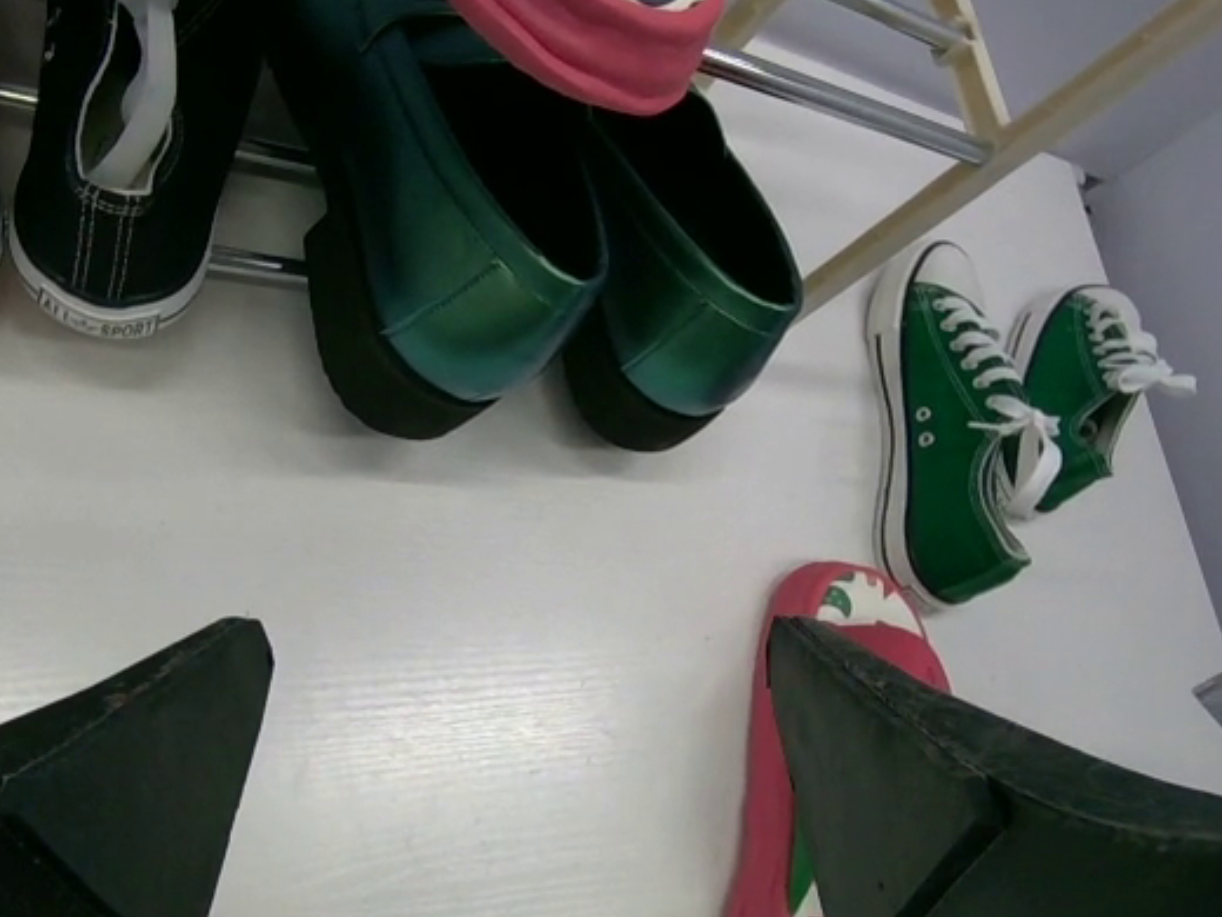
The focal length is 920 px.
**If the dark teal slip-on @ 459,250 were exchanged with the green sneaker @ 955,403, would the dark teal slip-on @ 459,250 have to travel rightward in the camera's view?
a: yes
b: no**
a

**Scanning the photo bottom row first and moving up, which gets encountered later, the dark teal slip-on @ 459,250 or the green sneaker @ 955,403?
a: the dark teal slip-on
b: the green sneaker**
a

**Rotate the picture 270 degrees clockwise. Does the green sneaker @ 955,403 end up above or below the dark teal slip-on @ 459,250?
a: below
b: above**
b

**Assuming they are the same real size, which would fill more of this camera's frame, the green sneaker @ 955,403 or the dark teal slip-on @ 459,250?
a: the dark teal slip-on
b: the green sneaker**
a

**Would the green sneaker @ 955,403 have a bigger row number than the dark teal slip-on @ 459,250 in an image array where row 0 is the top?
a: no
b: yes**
b

